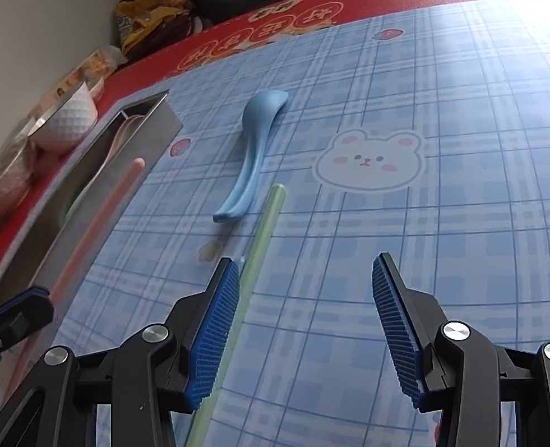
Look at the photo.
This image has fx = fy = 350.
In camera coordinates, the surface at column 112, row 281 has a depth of 232 mm.
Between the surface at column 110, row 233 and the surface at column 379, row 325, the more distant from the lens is the surface at column 110, row 233.
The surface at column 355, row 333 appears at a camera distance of 134 mm.
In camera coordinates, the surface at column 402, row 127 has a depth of 193 mm.
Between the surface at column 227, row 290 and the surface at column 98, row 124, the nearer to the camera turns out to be the surface at column 227, row 290.
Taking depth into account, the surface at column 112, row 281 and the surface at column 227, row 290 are 163 mm apart.
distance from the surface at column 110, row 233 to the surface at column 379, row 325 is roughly 234 mm
